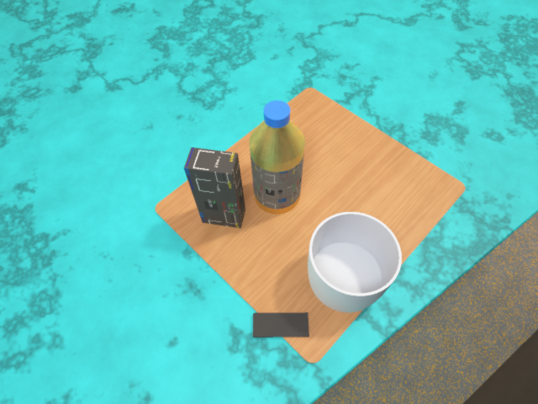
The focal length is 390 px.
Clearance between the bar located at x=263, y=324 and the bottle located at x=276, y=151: 0.14 m
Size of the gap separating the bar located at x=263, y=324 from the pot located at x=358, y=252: 0.02 m
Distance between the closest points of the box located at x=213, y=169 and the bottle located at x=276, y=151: 0.02 m
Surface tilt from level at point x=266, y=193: 90°
